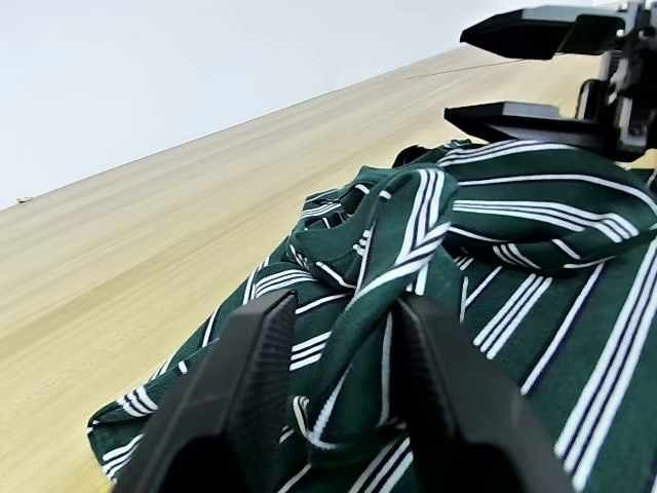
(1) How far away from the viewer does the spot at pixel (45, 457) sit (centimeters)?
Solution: About 13 centimeters.
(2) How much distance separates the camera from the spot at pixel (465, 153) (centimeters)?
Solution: 16 centimeters from the camera.
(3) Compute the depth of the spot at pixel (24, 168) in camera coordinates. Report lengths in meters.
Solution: I'd estimate 0.52 meters.
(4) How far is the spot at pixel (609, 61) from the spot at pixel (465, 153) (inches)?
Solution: I get 4 inches.
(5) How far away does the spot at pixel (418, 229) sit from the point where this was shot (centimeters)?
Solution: 10 centimeters.
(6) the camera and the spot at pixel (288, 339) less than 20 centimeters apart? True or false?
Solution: True.
